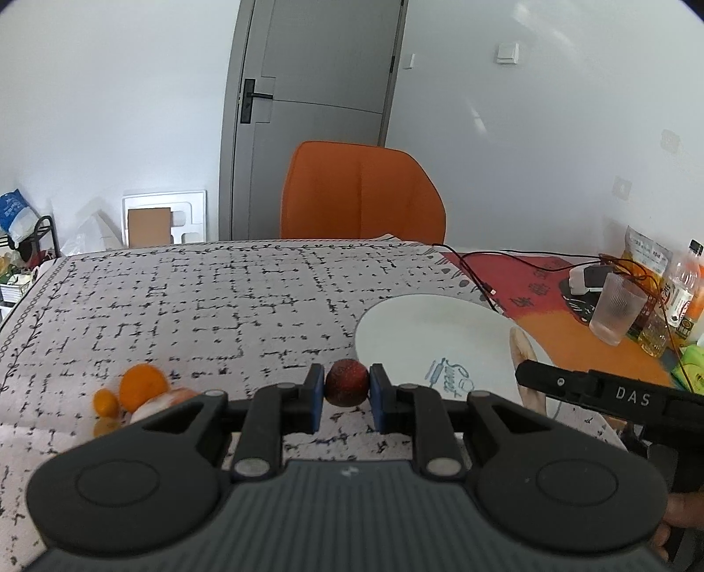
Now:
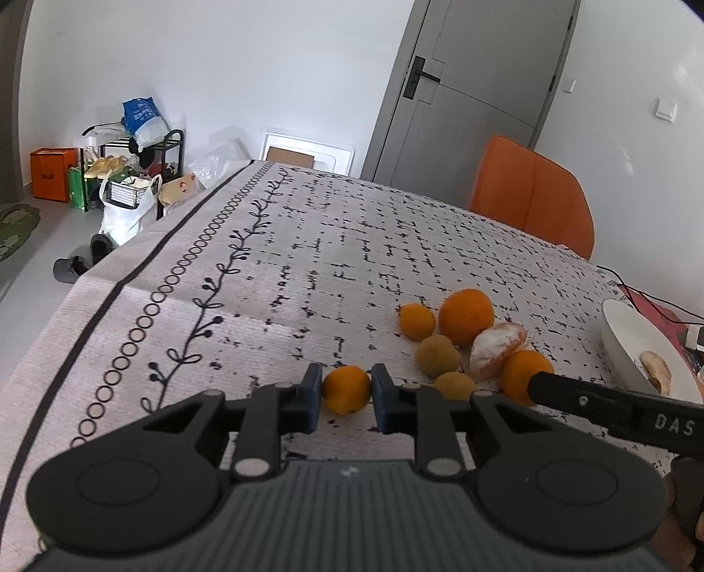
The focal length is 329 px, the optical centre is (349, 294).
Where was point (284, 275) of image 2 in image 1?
[31, 384]
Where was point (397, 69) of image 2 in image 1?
[229, 97]
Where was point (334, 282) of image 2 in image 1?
[60, 380]
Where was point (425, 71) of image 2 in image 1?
[257, 91]
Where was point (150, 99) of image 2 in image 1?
[16, 191]
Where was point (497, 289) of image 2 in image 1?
[225, 337]
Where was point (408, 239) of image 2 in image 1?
[150, 307]
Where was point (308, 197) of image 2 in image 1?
[78, 291]
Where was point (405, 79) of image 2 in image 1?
[239, 105]
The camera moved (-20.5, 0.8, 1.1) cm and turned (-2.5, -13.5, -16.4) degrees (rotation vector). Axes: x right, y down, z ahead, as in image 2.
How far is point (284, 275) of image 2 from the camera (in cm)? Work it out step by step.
In image 1: (31, 384)
Lens distortion: too large to triangulate
Depth by eye ≈ 23.7 cm
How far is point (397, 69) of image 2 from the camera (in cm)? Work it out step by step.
In image 1: (229, 97)
Lens distortion: too large to triangulate
Depth by eye ≈ 130.8 cm
